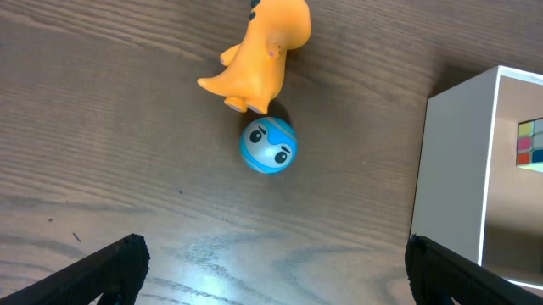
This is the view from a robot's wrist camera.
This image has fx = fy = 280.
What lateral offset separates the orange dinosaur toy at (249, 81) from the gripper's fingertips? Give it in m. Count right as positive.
-0.023
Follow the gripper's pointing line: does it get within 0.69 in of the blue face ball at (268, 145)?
nope
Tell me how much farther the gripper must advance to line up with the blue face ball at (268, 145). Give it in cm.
16.5
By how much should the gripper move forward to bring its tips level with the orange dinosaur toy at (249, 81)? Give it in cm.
20.0
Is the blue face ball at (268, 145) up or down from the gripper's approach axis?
down
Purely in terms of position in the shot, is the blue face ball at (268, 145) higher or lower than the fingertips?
higher
